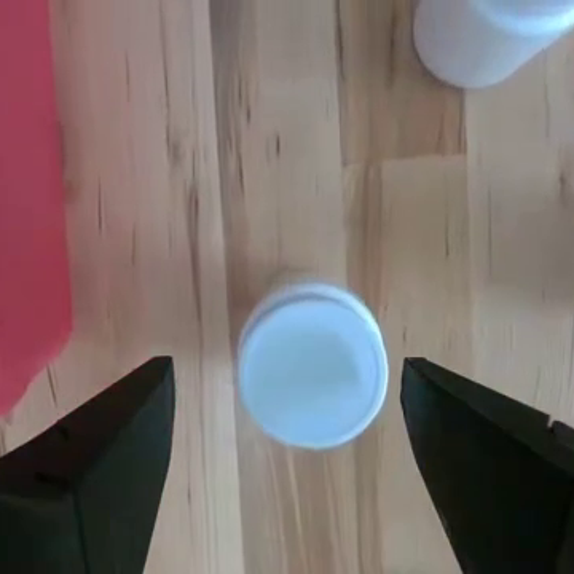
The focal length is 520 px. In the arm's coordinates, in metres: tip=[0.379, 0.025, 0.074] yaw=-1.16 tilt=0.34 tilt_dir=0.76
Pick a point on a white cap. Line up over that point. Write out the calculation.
White cap: pixel (313, 369)
Spot straight below the gripper: (295, 364)
Gap right in the image ≈ 0.004 m
Gap up in the image ≈ -0.002 m
Image right, in the arm's axes = (cos(yaw), sin(yaw)) = (cos(-1.16), sin(-1.16)) = (0.399, -0.917)
Image up, in the arm's axes = (-sin(yaw), cos(yaw)) = (0.917, 0.399)
Move = gap right × image right + gap up × image up = 0.004 × (0.399, -0.917) + (-0.002) × (0.917, 0.399) = (0.000, -0.004) m
Goal = tip + move = (0.379, 0.025) + (0.000, -0.004) = (0.379, 0.021) m
Distance to move = √(0.000² + (-0.004)²) = 0.004 m
Already lined up (within 0.02 m)? 0.004 < 0.02, so yes
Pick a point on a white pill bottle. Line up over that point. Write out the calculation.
White pill bottle: pixel (480, 37)
Spot straight below the gripper: (295, 364)
Gap right in the image ≈ 0.049 m
Gap up in the image ≈ 0.085 m
Image right, in the arm's axes = (cos(yaw), sin(yaw)) = (cos(-1.16), sin(-1.16)) = (0.399, -0.917)
Image up, in the arm's axes = (-sin(yaw), cos(yaw)) = (0.917, 0.399)
Move = gap right × image right + gap up × image up = 0.049 × (0.399, -0.917) + 0.085 × (0.917, 0.399) = (0.097, -0.011) m
Goal = tip + move = (0.379, 0.025) + (0.097, -0.011) = (0.476, 0.014) m
Distance to move = √(0.097² + (-0.011)²) = 0.098 m
Already lined up (within 0.02 m)? 0.098 ≥ 0.02, so no
